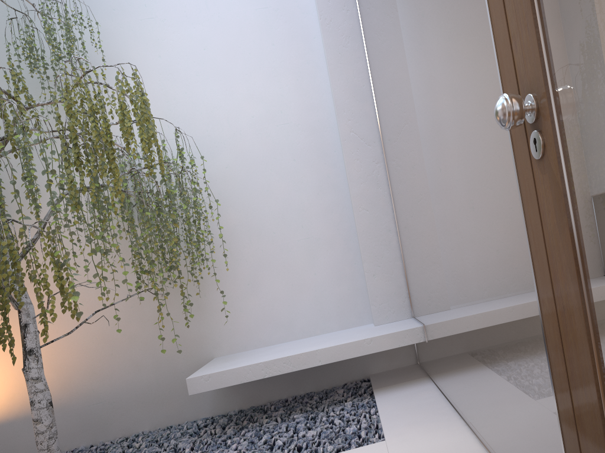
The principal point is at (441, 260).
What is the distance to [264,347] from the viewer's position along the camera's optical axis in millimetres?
3688

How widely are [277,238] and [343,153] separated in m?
0.80

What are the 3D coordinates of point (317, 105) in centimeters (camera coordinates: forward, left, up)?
(378, 97, 118)

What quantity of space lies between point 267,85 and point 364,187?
3.52 ft

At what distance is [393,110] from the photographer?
287cm

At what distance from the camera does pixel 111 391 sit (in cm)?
349

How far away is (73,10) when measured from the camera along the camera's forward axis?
346 centimetres

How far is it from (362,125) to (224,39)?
1207 millimetres

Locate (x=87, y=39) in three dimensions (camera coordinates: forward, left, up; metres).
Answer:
(3.48, 2.51, 1.54)

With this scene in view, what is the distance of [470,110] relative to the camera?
4.78 feet

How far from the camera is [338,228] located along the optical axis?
150 inches

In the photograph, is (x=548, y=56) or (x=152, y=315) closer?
(x=548, y=56)

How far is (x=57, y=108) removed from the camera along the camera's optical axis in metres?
2.53

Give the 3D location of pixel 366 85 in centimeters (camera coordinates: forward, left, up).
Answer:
(367, 59, 129)

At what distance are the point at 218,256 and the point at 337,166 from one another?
1.08 m

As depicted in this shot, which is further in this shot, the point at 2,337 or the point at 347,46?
the point at 347,46

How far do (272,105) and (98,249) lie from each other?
1609 mm

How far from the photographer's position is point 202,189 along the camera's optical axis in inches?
142

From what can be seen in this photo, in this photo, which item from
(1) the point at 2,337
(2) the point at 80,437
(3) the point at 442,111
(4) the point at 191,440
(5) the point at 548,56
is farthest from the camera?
(2) the point at 80,437

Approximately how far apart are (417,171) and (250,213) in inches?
69.7

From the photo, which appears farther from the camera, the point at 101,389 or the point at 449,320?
the point at 101,389

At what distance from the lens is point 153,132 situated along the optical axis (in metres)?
2.54

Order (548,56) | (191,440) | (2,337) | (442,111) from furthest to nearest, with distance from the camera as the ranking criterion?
1. (191,440)
2. (2,337)
3. (442,111)
4. (548,56)
